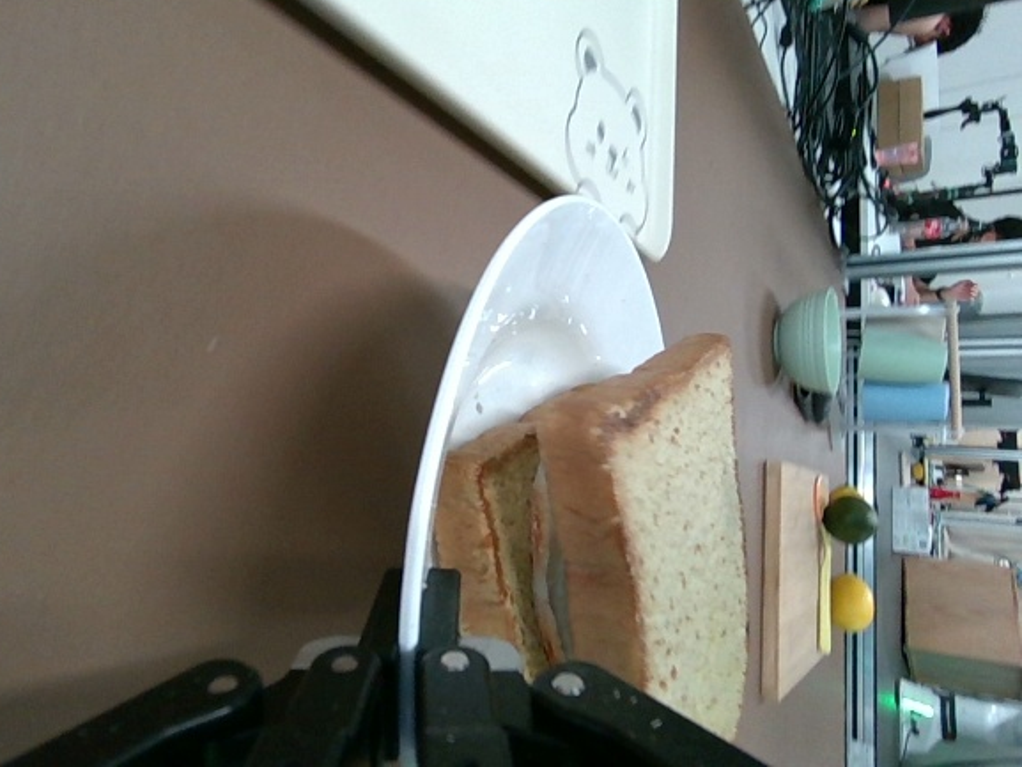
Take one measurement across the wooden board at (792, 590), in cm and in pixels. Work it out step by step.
Real size ≈ 23.5 cm
Opposite edges: (791, 688), (795, 467)
Size in pixels = √((795 − 791)² + (688 − 467)²) = 221 px
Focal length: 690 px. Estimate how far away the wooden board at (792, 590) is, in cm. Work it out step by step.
Distance = focal length × real size ÷ size in pixels = 690 × 23.5 ÷ 221 = 73.4 cm
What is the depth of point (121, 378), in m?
0.165
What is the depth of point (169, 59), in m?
0.177
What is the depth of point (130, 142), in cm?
16.8
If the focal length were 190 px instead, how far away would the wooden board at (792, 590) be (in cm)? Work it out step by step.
Distance = focal length × real size ÷ size in pixels = 190 × 23.5 ÷ 221 = 20.2 cm
